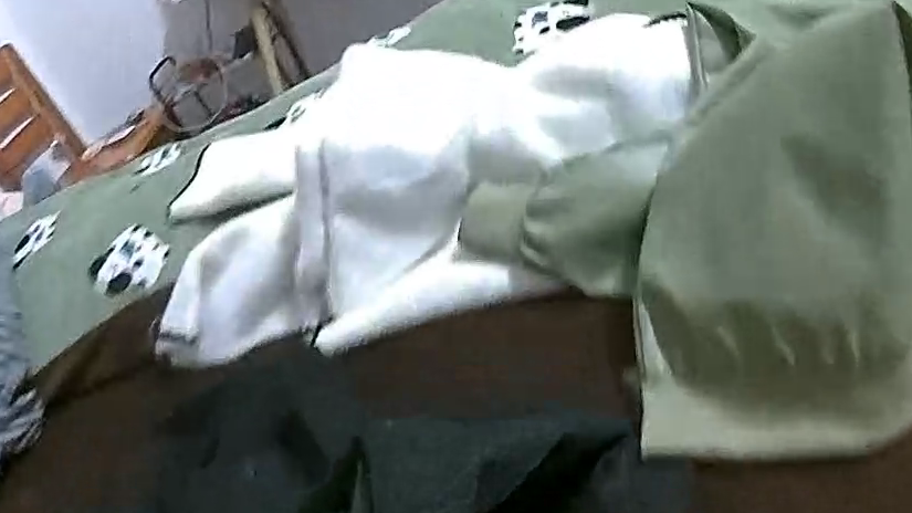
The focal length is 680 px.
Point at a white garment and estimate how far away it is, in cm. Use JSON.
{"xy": [362, 254], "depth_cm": 60.0}
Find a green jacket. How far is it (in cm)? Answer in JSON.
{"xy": [847, 179], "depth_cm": 30.4}
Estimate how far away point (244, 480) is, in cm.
51.8
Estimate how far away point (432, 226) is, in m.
0.594
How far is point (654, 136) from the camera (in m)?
0.510
